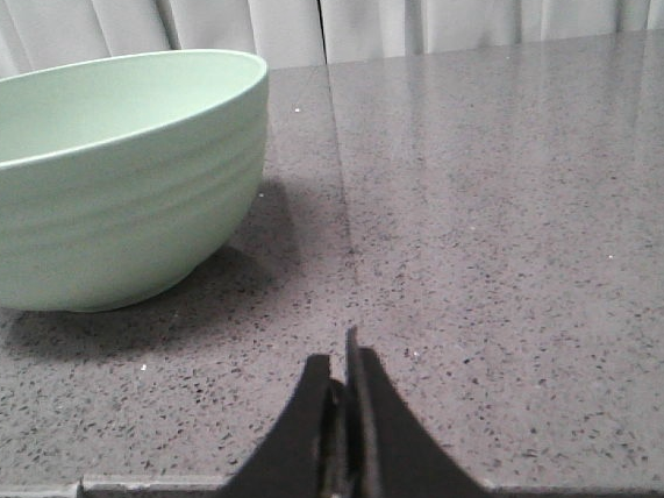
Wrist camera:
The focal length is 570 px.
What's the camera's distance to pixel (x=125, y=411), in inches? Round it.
~9in.

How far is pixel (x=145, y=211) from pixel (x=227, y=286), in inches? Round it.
~3in.

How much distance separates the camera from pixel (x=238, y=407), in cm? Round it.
~22cm.

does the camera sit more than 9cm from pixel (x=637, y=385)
Yes.

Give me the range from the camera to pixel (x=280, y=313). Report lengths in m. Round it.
~0.27m.

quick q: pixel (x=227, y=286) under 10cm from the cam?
No.

